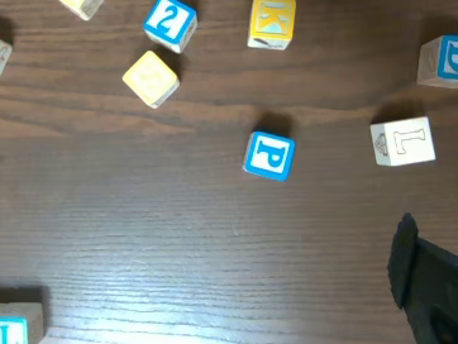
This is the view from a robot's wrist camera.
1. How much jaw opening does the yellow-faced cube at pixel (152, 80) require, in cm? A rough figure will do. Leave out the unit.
3
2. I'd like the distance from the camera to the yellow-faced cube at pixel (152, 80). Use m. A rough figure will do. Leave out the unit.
0.30
